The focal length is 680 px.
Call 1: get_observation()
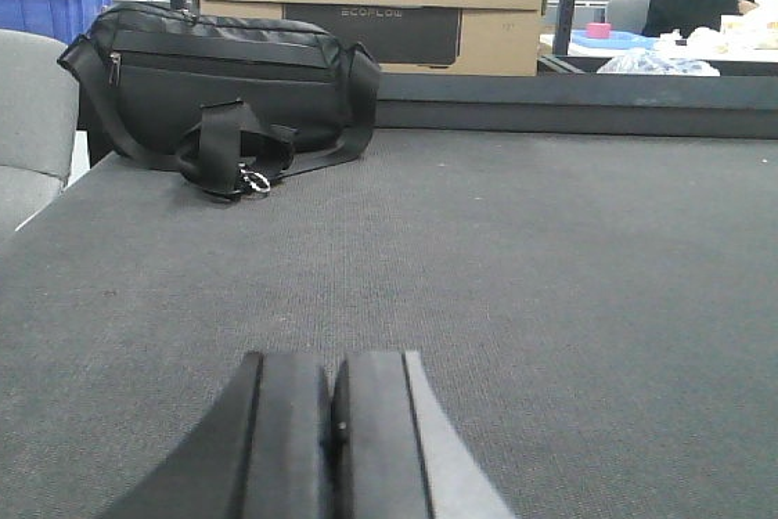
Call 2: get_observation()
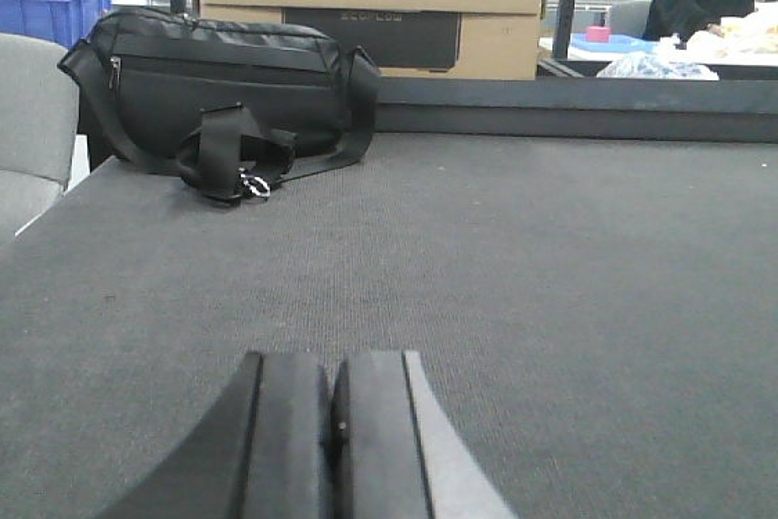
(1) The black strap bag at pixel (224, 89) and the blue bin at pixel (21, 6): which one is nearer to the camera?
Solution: the black strap bag
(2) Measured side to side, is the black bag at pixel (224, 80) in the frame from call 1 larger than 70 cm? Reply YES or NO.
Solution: NO
